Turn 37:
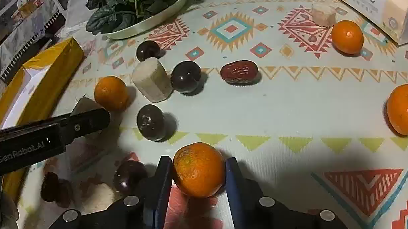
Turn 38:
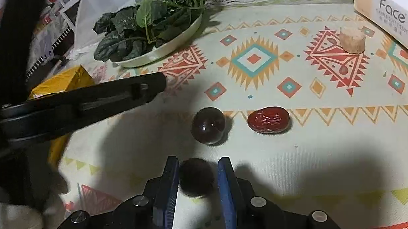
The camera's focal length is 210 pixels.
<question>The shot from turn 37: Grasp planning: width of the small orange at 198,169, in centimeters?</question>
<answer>2.7</answer>
